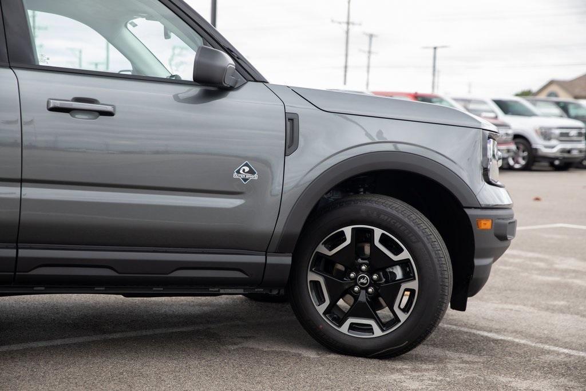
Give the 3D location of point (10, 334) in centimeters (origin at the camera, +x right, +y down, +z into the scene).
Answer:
(-152, 75, 410)

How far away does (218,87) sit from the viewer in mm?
3639

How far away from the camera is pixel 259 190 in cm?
365

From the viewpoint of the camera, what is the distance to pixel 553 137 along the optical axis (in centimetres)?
1975

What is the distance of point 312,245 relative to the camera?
384cm

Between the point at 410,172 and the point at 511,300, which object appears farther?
the point at 511,300

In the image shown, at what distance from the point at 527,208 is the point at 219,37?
855 cm

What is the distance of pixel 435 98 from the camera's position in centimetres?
1928

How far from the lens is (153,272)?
11.8 ft

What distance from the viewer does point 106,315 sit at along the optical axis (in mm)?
4617

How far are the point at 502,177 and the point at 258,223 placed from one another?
15637 mm

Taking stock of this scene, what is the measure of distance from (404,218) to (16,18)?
2.07 meters

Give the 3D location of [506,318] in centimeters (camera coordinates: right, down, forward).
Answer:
(136, 78, 486)

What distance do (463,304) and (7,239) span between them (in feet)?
7.60

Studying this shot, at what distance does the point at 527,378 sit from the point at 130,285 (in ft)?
6.37

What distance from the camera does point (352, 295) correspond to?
12.6ft

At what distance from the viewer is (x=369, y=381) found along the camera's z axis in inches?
138

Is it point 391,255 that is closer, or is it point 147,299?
point 391,255

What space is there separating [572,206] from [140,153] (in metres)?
9.78

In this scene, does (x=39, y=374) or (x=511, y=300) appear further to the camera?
(x=511, y=300)

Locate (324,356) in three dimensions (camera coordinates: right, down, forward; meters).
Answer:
(0.16, 0.82, 3.88)
